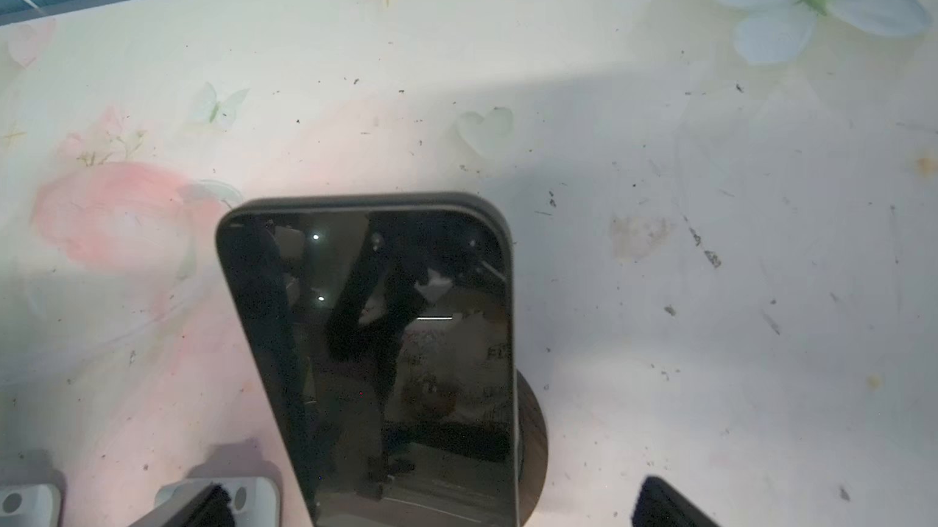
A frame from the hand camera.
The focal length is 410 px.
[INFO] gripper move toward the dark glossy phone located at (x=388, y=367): left: 0.3 inches, up: 0.8 inches and forward: 0.8 inches
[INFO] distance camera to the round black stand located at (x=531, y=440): 7.4 inches
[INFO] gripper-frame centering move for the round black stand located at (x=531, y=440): right: 1.9 inches and down: 2.5 inches
